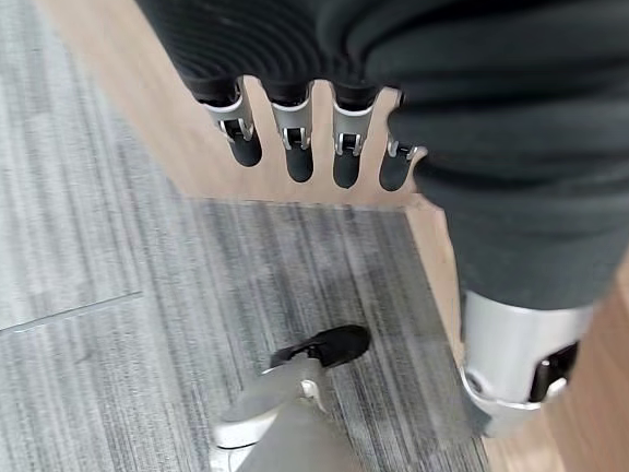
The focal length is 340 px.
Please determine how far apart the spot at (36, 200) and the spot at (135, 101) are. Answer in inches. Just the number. 16.6
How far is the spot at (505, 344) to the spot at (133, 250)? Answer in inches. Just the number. 25.4
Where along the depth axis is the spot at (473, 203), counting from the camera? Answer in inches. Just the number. 2.3
